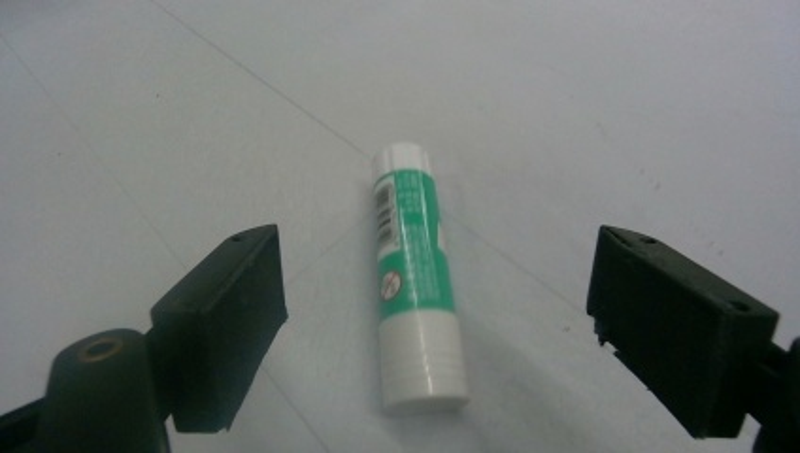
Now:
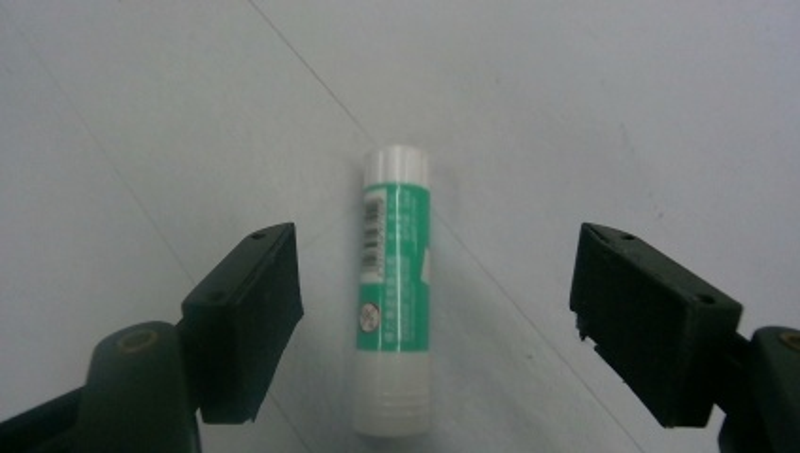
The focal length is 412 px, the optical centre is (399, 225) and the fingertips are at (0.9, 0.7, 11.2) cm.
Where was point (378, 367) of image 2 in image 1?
[403, 327]
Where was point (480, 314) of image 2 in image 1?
[505, 294]
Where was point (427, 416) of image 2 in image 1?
[465, 380]
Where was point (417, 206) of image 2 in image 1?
[425, 188]
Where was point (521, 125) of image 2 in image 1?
[509, 136]
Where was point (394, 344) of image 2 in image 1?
[418, 302]
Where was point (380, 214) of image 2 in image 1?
[390, 195]
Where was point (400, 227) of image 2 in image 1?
[411, 202]
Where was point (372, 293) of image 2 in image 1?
[391, 263]
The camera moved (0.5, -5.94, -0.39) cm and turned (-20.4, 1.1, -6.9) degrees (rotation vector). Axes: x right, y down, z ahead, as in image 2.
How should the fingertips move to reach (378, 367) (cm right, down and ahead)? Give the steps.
Match in image 1: (403, 327)
Lens distortion: small
Corrected for the turn = (403, 327) rotated by (20.4, -1.1, 6.9) degrees = (392, 178)
Parallax in y = 178 - 367 = -189 px
Pixels from centre = 178 - 225 = -47 px
Depth = (focal length * move down - pixels from centre * move ahead) / parallax = (412 * (-5.94) - (-47) * (-0.39)) / (-189) = (-2447.28 - 18.33) / (-189) = -2465.61 / (-189) = 13.0 cm
Right of the camera = (x - centre x) * depth / focal length = (378 - 399) * 13.0 / 412 = -0.7 cm
Down from the camera = (y - centre y) * depth / focal length = (367 - 225) * 13.0 / 412 = 4.5 cm
Offset = (right, down, depth) - fingertips = (-0.7, 4.5, 13.0) - (0.9, 0.7, 11.2) = (-1.6, 3.8, 1.8) cm
Between the fingers? no
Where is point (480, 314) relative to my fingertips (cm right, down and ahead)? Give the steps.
Match in image 1: (505, 294)
Lens distortion: small
Corrected for the turn = (505, 294) rotated by (20.4, -1.1, 6.9) degrees = (496, 158)
Parallax in y = 158 - 314 = -156 px
Pixels from centre = 158 - 225 = -67 px
Depth = (focal length * move down - pixels from centre * move ahead) / parallax = (412 * (-5.94) - (-67) * (-0.39)) / (-156) = (-2447.28 - 26.13) / (-156) = -2473.41 / (-156) = 15.9 cm
Right of the camera = (x - centre x) * depth / focal length = (480 - 399) * 15.9 / 412 = 3.1 cm
Down from the camera = (y - centre y) * depth / focal length = (314 - 225) * 15.9 / 412 = 3.4 cm
Offset = (right, down, depth) - fingertips = (3.1, 3.4, 15.9) - (0.9, 0.7, 11.2) = (2.2, 2.7, 4.7) cm
Between the fingers? no
